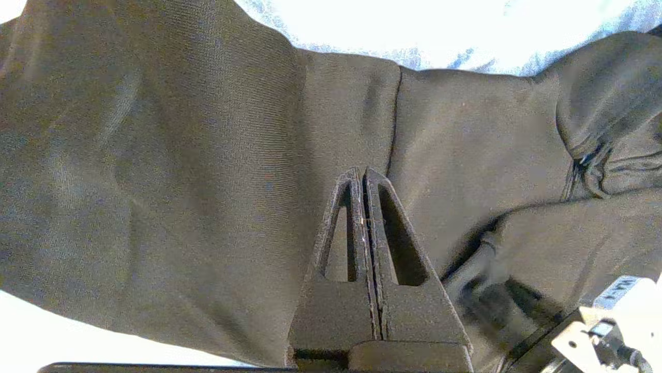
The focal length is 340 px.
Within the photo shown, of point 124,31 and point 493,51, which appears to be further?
point 493,51

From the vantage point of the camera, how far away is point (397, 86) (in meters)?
0.216

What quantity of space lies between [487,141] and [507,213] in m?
0.081

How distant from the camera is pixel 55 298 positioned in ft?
0.560

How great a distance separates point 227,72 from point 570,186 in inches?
14.15

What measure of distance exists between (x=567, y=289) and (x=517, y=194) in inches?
7.22

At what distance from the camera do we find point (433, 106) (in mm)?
229

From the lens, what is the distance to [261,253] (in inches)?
8.11

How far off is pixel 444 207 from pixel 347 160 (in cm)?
10.7

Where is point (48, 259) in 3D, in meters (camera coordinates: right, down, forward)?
(-0.140, 0.034, 0.164)

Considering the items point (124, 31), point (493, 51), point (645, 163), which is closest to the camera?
point (124, 31)

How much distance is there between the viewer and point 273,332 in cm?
22.7

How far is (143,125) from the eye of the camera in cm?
16.4

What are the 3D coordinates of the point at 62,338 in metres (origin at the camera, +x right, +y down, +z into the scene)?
(-0.144, 0.079, 0.178)

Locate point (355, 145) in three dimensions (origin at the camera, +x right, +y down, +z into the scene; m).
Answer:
(0.015, -0.028, 0.212)

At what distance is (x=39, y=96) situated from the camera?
0.147 meters

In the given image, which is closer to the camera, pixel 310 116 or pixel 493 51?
pixel 310 116

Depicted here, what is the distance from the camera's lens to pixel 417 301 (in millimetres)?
72

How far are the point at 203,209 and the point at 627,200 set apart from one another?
48.7cm

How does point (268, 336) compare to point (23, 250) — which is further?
point (268, 336)

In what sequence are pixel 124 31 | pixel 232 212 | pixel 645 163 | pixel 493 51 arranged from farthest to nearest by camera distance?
pixel 645 163, pixel 493 51, pixel 232 212, pixel 124 31

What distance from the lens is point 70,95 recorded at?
151 mm

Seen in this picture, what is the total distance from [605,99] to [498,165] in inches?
4.73
